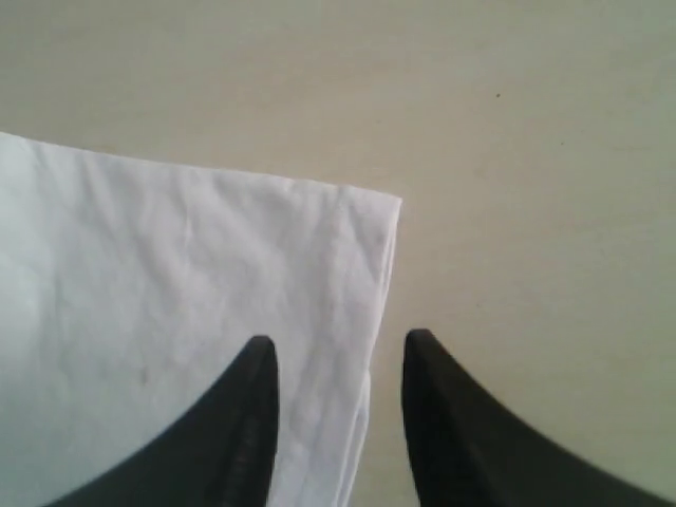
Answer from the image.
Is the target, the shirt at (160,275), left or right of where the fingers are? left
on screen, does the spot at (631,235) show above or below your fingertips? above
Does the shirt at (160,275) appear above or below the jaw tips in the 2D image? above
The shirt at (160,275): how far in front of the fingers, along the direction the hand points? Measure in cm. 8.3 cm
